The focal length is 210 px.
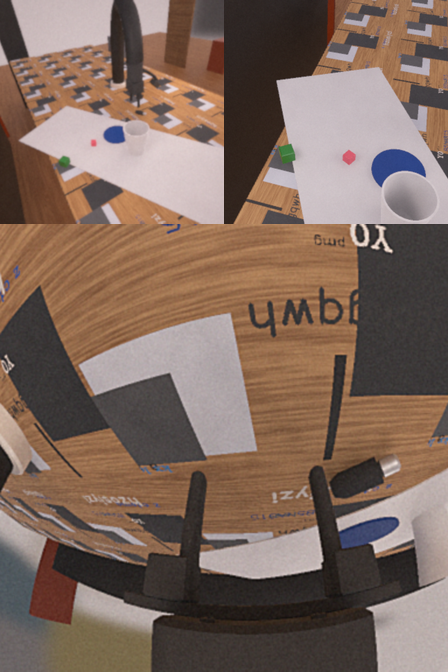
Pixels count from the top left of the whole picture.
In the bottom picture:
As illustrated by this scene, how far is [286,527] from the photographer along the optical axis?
0.637 feet

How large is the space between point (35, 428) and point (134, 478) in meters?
0.096

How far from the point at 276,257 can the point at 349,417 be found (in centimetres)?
7.9

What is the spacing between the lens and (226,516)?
181mm

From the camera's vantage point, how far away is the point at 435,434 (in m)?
0.087

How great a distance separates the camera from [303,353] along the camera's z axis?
0.072m

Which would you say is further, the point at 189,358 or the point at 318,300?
the point at 189,358

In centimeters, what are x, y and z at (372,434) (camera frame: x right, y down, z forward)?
(8.2, -0.8, 9.6)

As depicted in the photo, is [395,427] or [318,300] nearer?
[318,300]

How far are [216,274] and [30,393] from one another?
136 mm

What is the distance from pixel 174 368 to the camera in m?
0.083

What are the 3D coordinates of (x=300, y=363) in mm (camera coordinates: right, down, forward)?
(30, -34, 75)

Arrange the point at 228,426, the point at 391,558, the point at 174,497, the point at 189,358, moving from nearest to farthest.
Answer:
the point at 189,358 → the point at 228,426 → the point at 174,497 → the point at 391,558

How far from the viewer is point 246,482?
139mm

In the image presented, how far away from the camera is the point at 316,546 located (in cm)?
23.9

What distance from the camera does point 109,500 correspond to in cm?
19.0

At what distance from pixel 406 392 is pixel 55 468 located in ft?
0.898
